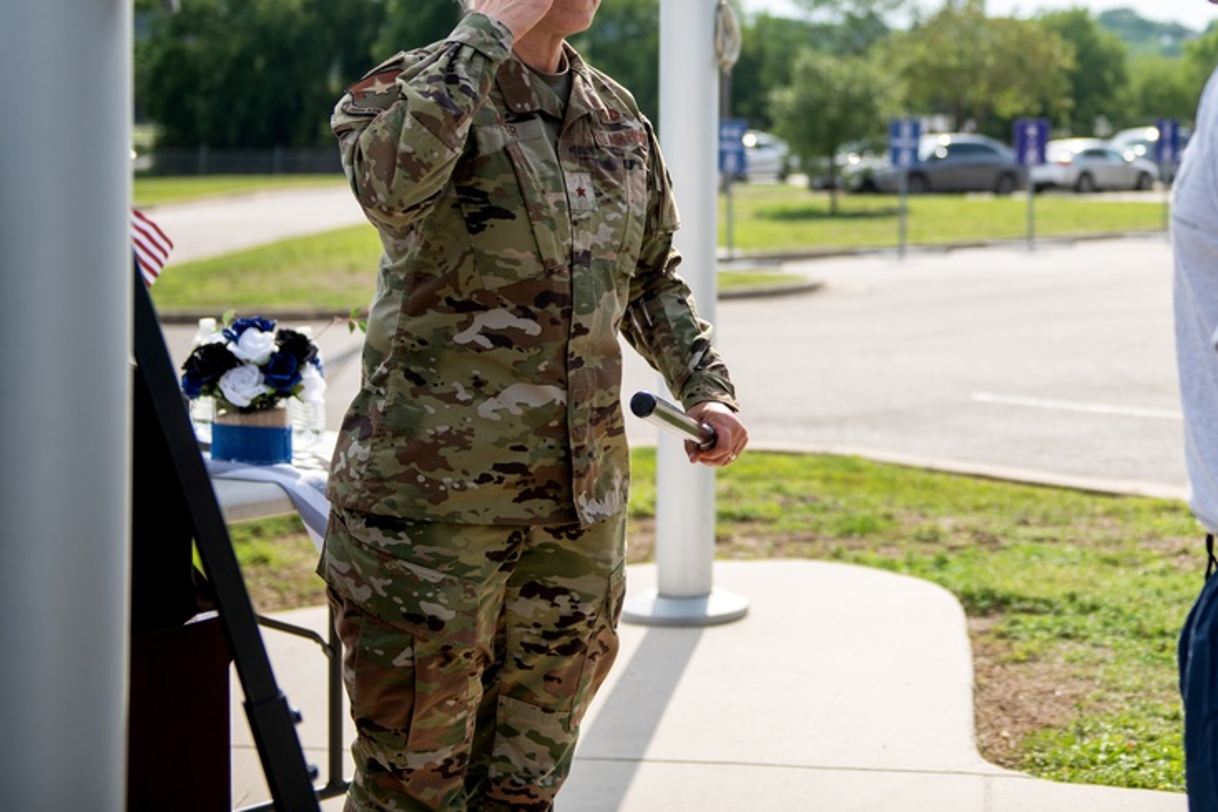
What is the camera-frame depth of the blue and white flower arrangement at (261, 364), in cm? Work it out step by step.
Edges: (182, 364), (322, 364)
Physical span parallel to the image plane ≈ 32.4 cm
Span in the image = 322 − 182 = 140 px
Focal length ≈ 1680 px
Depth = focal length × physical span / span in the image = 1680 × 32.4 / 140 = 388.8 cm
